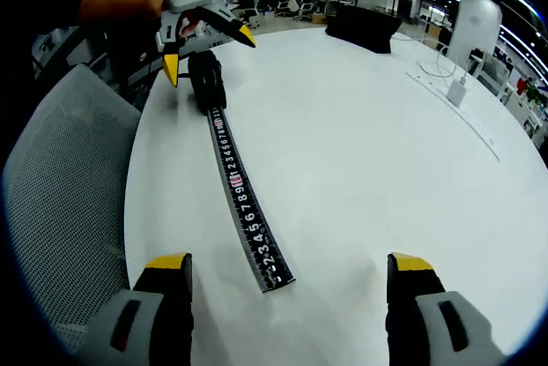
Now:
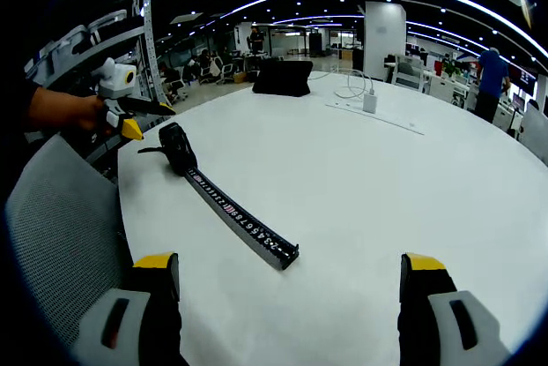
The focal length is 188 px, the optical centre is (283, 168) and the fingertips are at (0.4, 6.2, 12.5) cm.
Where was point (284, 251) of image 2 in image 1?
[276, 274]
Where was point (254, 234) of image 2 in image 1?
[251, 231]
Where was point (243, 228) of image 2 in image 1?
[240, 219]
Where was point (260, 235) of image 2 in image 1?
[258, 236]
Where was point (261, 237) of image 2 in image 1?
[257, 240]
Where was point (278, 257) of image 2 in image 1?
[266, 280]
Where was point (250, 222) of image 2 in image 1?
[253, 212]
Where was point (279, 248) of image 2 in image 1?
[273, 266]
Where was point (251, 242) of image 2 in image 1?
[244, 242]
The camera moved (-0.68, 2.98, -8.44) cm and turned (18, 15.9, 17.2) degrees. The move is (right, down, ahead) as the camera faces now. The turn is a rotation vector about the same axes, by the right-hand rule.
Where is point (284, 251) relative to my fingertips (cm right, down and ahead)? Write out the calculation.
Match in image 1: (276, 274)
Lens distortion: noticeable, but triangulation still works here
Without the rotation = (276, 274) rotated by (-18, -15.9, -17.2) degrees = (266, 382)
Disparity in y = 382 - 251 = 131 px
Pixels from centre = 382 - 168 = 214 px
Depth = (focal length * move down - pixels from centre * move ahead) / disparity = (188 * 2.98 - 214 * (-8.44)) / 131 = (560.24 - (-1806.16)) / 131 = 2366.4 / 131 = 18.1 cm
Right of the camera ~ 0.1 cm
Down from the camera ~ 8.6 cm
Offset = (right, down, depth) - fingertips = (0.1, 8.6, 18.1) - (0.4, 6.2, 12.5) = (-0.3, 2.4, 5.6) cm
Would closing now pinch that exact spot? no
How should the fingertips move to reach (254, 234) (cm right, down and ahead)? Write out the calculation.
Match in image 1: (251, 231)
Lens distortion: small
Without the rotation = (251, 231) rotated by (-18, -15.9, -17.2) degrees = (219, 335)
Disparity in y = 335 - 234 = 101 px
Pixels from centre = 335 - 168 = 167 px
Depth = (focal length * move down - pixels from centre * move ahead) / disparity = (188 * 2.98 - 167 * (-8.44)) / 101 = (560.24 - (-1409.48)) / 101 = 1969.72 / 101 = 19.5 cm
Right of the camera ~ -3.2 cm
Down from the camera ~ 7.1 cm
Offset = (right, down, depth) - fingertips = (-3.2, 7.1, 19.5) - (0.4, 6.2, 12.5) = (-3.6, 0.9, 7.0) cm
Would closing now pinch that exact spot? no
